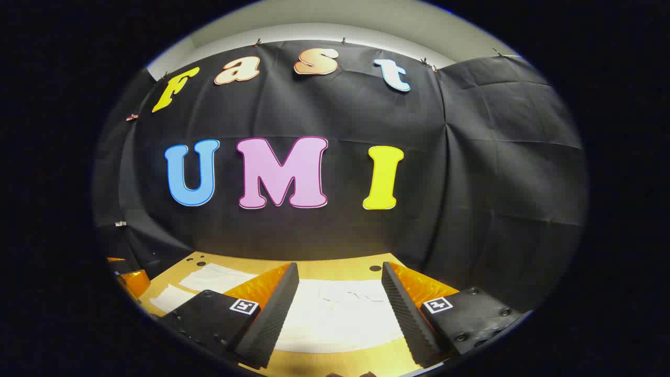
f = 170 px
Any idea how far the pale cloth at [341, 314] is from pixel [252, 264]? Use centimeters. 52.6 centimeters
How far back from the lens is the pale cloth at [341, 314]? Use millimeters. 381 millimeters
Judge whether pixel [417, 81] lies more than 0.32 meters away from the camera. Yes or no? yes
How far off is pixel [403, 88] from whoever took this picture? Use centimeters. 63.6 centimeters
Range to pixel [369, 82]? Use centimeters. 60.4 centimeters
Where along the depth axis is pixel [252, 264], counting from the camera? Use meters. 0.684 meters
